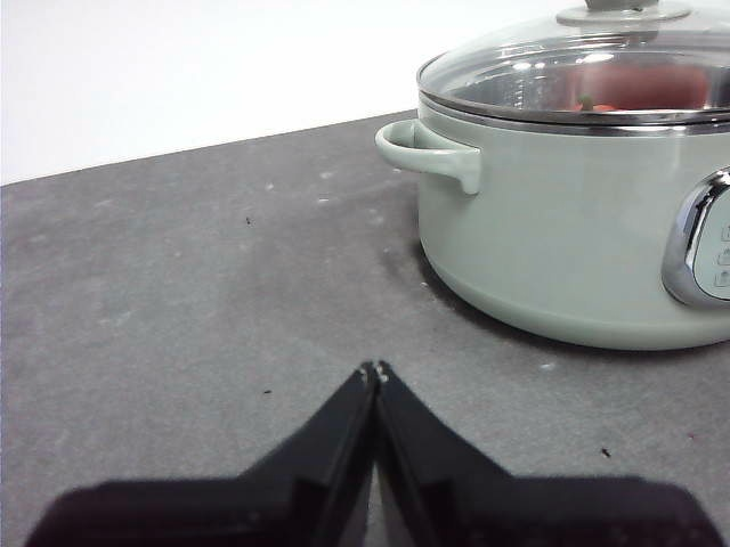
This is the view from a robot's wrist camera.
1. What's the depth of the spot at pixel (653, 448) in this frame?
25.0 centimetres
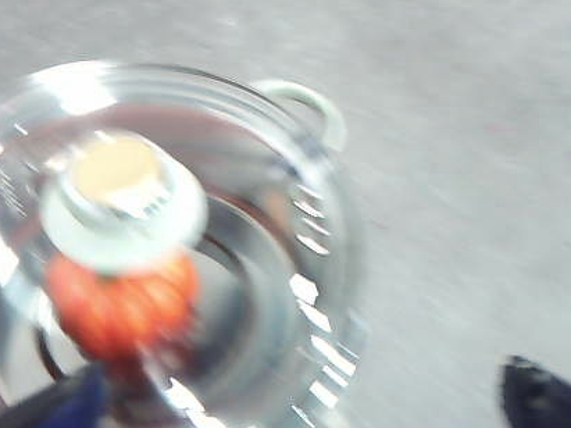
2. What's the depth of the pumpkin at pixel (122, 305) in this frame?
31.6 centimetres
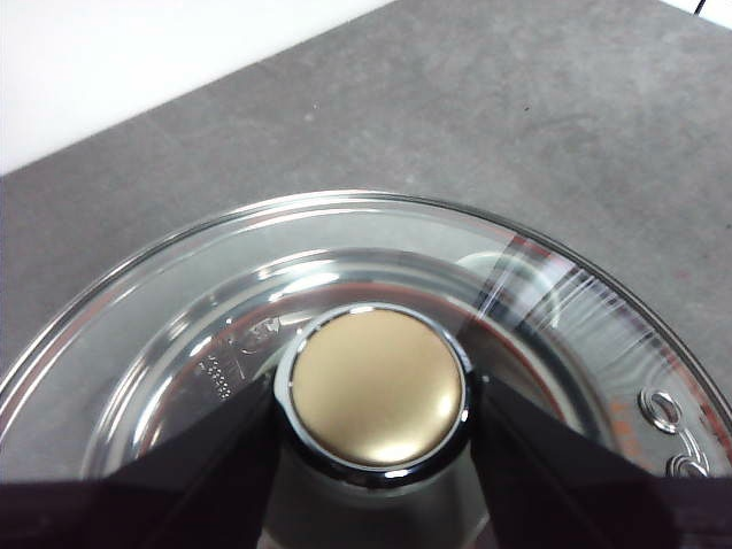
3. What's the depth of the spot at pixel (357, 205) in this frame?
21.0 centimetres
